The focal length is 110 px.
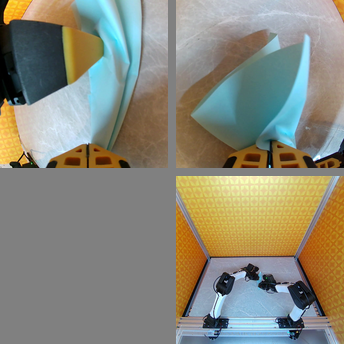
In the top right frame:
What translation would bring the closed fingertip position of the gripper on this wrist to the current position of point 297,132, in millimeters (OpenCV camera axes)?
(41, 6, 22)

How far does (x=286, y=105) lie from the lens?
0.090 m

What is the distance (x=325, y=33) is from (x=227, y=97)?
19.5cm

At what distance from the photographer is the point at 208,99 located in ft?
0.215

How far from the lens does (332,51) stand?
0.549 ft

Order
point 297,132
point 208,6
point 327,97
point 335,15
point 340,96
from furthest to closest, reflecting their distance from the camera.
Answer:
point 335,15 → point 340,96 → point 327,97 → point 297,132 → point 208,6

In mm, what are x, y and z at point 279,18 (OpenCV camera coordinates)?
(20, -70, 100)

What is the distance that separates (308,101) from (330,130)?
4.37 inches

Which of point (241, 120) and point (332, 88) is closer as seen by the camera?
point (241, 120)

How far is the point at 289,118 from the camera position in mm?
93

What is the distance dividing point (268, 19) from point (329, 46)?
13.4 centimetres

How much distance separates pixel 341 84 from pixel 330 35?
0.107 m

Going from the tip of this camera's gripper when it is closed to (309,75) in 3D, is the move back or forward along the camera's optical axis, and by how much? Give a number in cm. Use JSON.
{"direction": "forward", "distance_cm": 3.3}

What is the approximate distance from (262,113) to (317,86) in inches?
3.68

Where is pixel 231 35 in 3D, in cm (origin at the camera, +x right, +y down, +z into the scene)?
(-2.2, -3.6, 7.6)

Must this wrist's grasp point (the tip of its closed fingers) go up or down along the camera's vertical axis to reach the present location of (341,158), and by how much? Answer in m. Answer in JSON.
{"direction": "down", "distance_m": 0.050}

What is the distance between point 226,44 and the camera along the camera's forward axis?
0.074 meters

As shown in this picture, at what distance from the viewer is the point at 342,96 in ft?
0.647

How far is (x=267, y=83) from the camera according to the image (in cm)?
8.1

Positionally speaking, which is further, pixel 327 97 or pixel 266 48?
pixel 327 97

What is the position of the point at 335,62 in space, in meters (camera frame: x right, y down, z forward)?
(0.144, -0.044, 0.172)

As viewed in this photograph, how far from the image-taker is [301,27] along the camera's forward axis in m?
0.119

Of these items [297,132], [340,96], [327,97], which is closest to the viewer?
[297,132]

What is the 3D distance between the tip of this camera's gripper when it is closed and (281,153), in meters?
0.030

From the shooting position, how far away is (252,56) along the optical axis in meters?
0.084

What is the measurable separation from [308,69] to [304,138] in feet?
0.293
